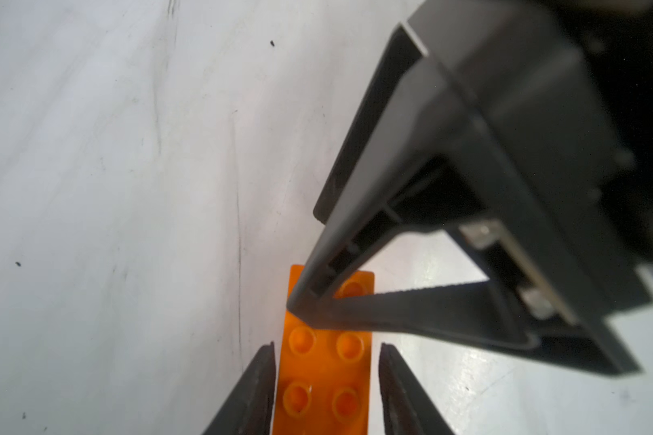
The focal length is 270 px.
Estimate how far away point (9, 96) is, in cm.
18.7
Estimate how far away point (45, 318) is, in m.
0.15
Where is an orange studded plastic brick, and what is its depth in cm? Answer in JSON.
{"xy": [322, 396], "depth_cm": 8.4}
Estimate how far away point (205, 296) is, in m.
0.15
